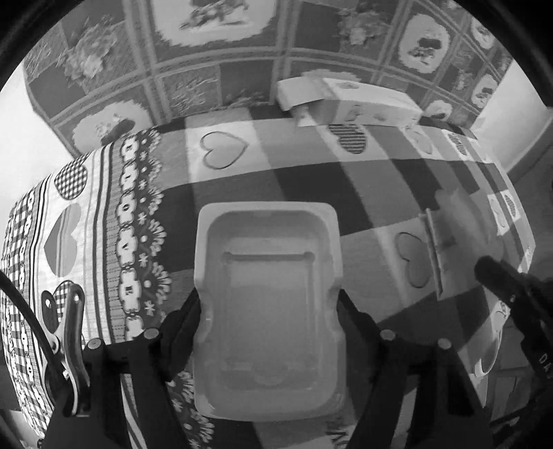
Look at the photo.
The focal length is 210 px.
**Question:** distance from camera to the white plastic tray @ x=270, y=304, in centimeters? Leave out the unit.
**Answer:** 11.7

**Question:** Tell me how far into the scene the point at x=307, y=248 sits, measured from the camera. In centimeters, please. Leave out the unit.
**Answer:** 12.8

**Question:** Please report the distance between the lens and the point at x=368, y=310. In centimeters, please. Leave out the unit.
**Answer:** 14.8

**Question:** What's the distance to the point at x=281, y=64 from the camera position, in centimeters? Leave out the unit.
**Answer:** 18.6

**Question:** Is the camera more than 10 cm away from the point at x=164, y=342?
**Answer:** nope

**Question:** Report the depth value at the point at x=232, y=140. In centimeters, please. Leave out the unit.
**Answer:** 20.5

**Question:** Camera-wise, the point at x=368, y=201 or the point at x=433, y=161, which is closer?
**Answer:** point at x=368, y=201

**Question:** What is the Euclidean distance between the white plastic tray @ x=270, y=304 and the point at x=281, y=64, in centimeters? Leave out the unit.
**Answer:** 24.9

